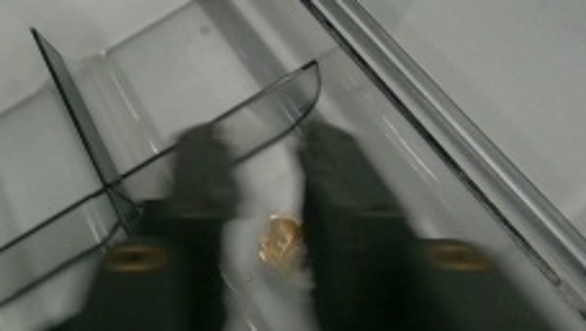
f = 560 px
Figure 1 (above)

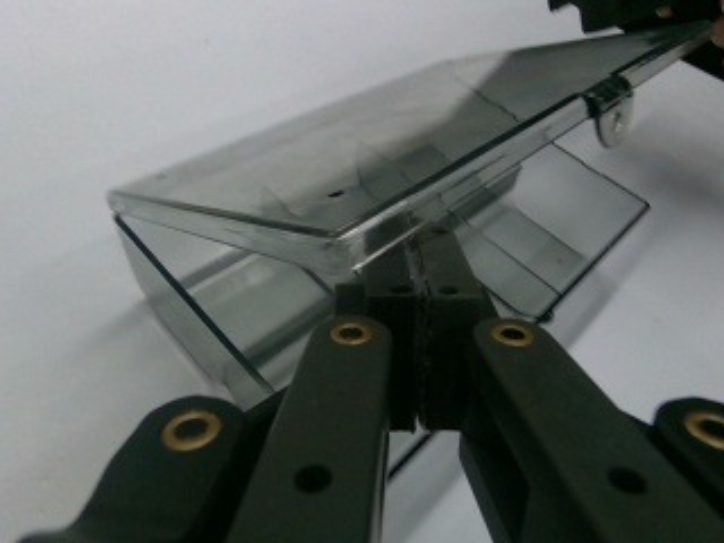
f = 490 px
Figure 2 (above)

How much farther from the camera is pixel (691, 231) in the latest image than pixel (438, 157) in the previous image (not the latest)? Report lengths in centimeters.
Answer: 13.6
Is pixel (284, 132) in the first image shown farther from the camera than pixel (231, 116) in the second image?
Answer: Nope
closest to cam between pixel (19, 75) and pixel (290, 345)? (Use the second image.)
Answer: pixel (290, 345)
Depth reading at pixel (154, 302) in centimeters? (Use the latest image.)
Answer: 19.4
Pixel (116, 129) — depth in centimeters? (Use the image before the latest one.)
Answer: 16.2
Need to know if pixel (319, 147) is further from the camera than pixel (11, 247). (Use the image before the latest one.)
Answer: Nope
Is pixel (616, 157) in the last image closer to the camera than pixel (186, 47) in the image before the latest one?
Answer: Nope
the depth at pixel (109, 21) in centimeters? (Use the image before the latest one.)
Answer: 16.6
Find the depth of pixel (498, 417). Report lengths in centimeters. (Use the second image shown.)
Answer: 6.6
